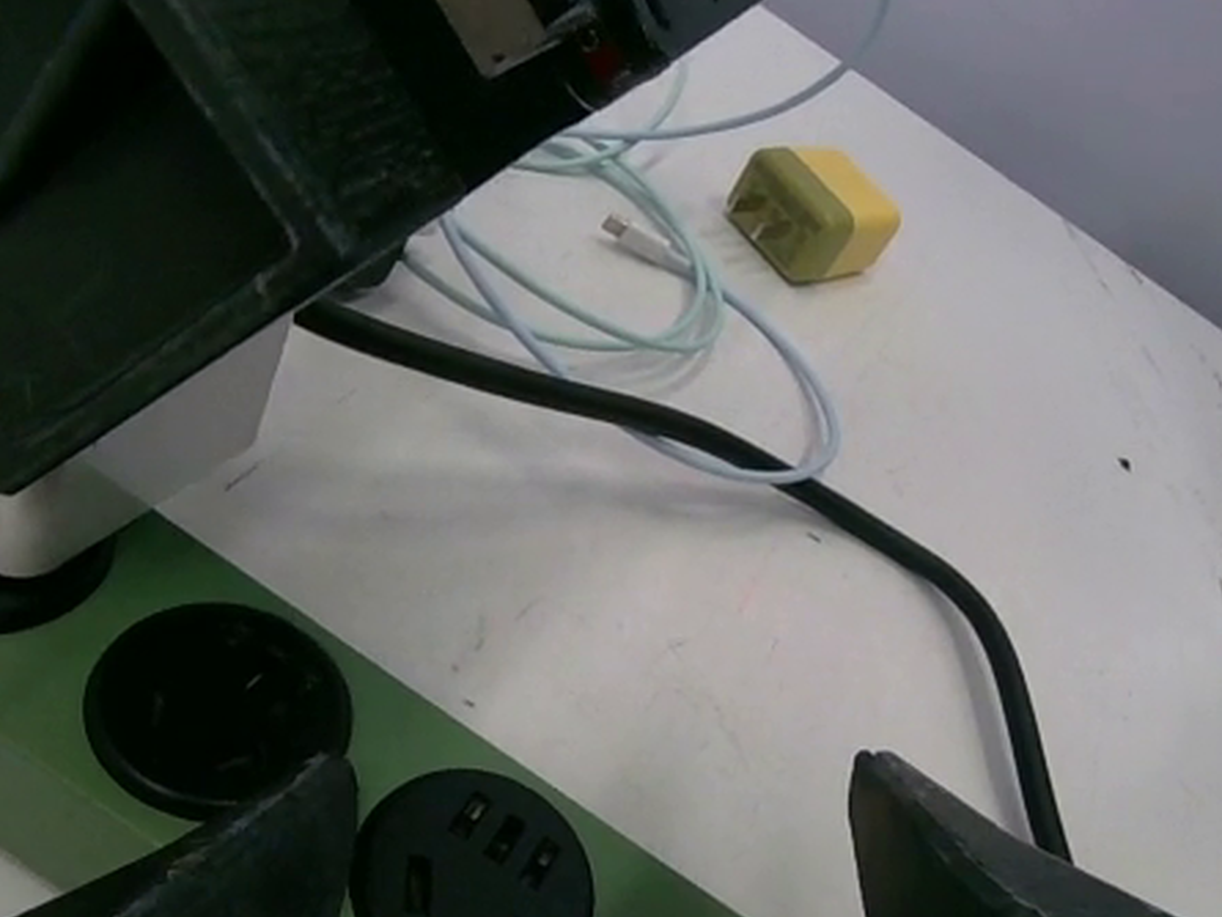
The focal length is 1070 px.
Q1. Would the claim 'the yellow charger sits to the left of the socket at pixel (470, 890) from the camera's view' be accurate?
A1. No.

Q2. If someone at the camera is told to take the leftmost of the two, which do they pick, the yellow charger or the socket?
A2. The socket.

